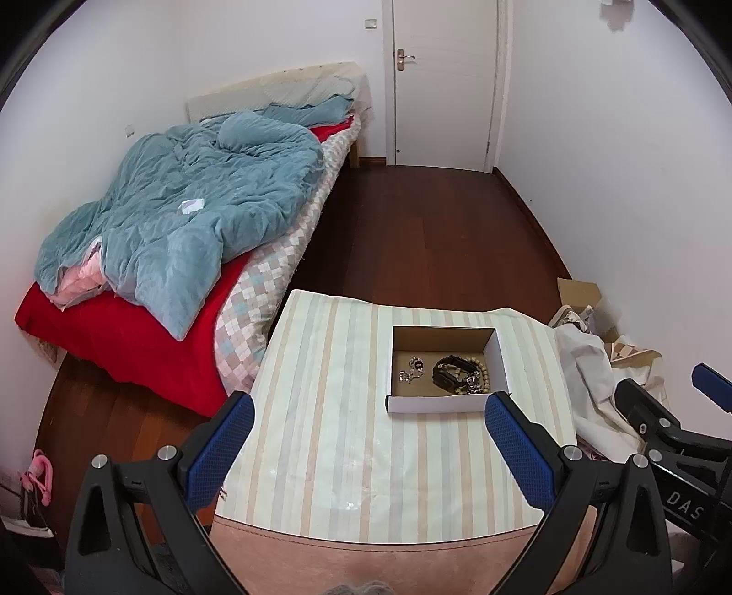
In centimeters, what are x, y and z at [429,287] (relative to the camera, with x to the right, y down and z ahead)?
(27.2, -10.1, 122.4)

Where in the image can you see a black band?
(451, 370)

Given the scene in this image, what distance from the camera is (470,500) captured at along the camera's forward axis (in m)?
0.320

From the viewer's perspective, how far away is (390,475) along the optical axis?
14.03 inches

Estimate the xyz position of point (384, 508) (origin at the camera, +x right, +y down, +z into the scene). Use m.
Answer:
(0.023, 0.278, 0.322)

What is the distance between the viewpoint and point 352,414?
422mm

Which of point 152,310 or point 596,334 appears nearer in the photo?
point 152,310

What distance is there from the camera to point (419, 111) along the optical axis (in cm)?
181.0

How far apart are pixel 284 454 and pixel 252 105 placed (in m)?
2.470

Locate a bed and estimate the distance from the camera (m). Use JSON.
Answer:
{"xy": [192, 238], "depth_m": 0.479}

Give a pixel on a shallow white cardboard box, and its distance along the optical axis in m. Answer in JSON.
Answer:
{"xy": [439, 404], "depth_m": 0.382}

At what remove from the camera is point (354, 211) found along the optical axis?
1.671 metres

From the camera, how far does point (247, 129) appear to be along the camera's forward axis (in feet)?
3.433

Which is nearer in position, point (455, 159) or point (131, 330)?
point (131, 330)

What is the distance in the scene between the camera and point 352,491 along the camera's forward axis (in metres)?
0.341

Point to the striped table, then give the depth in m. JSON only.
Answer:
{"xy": [348, 458], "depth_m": 0.375}

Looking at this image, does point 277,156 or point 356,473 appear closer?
point 356,473

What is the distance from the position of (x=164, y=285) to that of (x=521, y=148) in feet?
7.109

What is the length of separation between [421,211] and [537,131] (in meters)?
0.977

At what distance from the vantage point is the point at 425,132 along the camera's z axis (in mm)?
1948

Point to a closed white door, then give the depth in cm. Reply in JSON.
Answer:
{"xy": [444, 78], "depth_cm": 155.1}

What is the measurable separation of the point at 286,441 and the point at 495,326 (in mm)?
442
